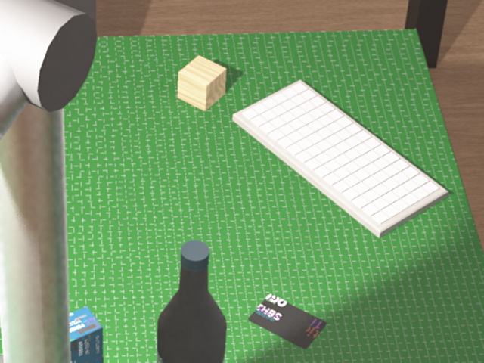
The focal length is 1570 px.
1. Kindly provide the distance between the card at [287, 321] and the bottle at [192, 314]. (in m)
0.32 metres
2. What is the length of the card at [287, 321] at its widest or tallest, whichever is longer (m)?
0.08 metres
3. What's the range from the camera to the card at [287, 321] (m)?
1.96 metres
